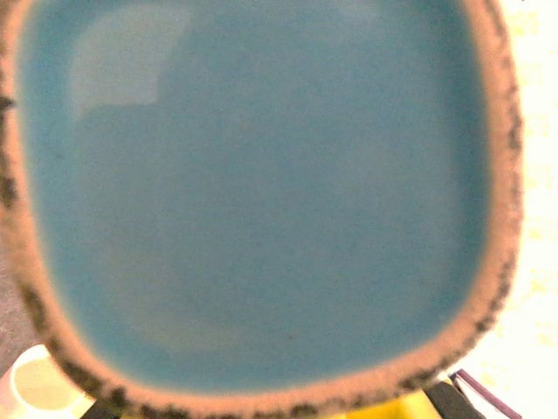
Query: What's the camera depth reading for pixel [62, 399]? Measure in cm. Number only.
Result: 39.1
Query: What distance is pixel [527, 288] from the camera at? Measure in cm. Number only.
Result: 45.3
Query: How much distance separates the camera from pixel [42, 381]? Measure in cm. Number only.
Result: 41.0
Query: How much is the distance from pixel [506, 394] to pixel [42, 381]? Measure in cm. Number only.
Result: 62.0
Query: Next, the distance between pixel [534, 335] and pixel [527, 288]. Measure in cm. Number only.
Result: 6.9
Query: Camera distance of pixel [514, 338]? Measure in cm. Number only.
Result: 47.1
